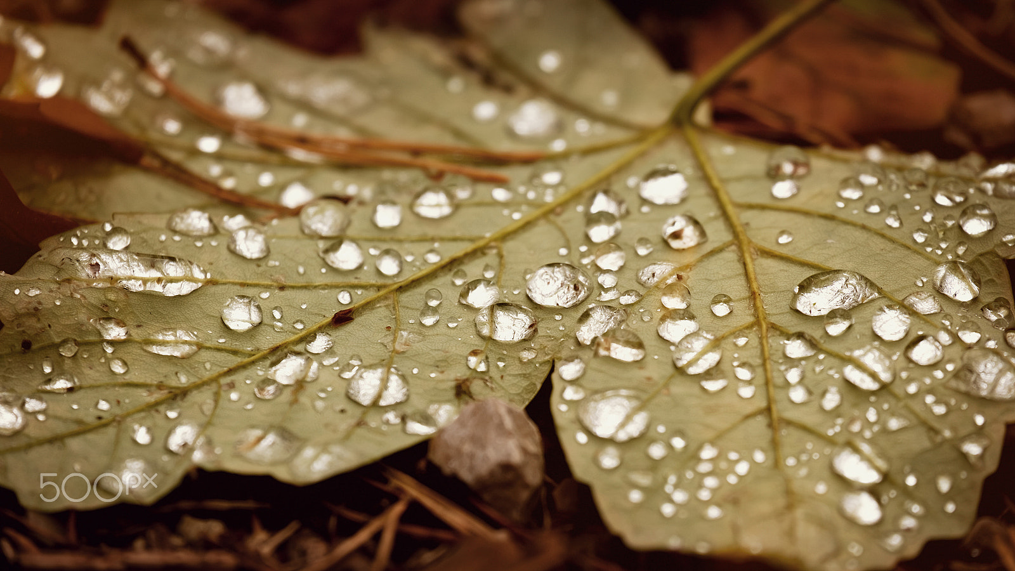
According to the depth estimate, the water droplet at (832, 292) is 80 mm from the camera.
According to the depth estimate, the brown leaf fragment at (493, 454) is 73 mm from the camera.
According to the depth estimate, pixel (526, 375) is 79 mm from the camera.
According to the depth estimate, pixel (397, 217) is 93 mm from the camera.
